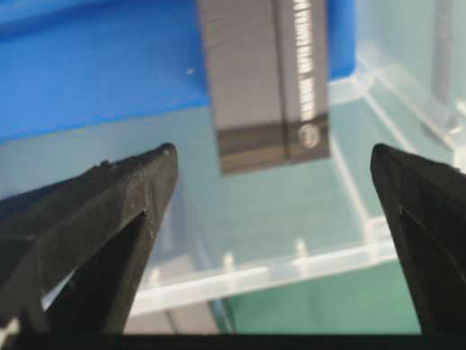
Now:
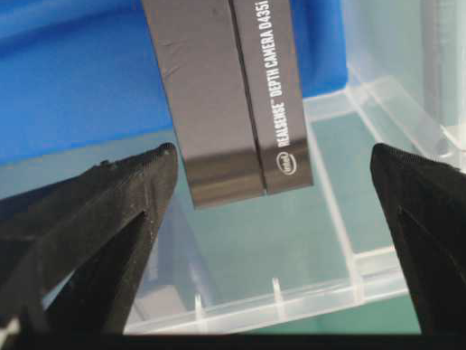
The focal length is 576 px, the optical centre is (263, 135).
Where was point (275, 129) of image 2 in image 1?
[301, 104]
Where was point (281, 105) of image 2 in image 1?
[308, 80]
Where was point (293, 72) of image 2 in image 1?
[321, 51]
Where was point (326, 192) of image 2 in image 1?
[339, 167]
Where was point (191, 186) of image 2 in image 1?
[221, 156]
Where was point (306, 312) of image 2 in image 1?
[327, 268]
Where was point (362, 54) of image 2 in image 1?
[372, 45]
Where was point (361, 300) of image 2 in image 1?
[377, 260]
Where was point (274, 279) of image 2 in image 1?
[298, 239]
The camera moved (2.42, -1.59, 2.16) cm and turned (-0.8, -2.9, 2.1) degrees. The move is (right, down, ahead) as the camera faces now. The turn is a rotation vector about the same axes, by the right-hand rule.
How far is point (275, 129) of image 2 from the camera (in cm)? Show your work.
In image 1: (301, 104)
Lens distortion: small
Corrected for the turn = (301, 104) rotated by (0.8, 2.9, -2.1) degrees = (329, 94)
Shift in x = 329 - 275 = 54 px
Pixels from centre = 329 - 263 = 66 px
Depth = (focal length * move right - pixels from centre * move ahead) / shift = (576 * 2.42 - 66 * 2.16) / 54 = (1393.92 - 142.56) / 54 = 1251.36 / 54 = 23.2 cm
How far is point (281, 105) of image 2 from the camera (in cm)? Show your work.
In image 1: (308, 80)
Lens distortion: small
Corrected for the turn = (308, 80) rotated by (0.8, 2.9, -2.1) degrees = (335, 69)
Shift in x = 335 - 281 = 54 px
Pixels from centre = 335 - 263 = 72 px
Depth = (focal length * move right - pixels from centre * move ahead) / shift = (576 * 2.42 - 72 * 2.16) / 54 = (1393.92 - 155.52) / 54 = 1238.4 / 54 = 22.9 cm
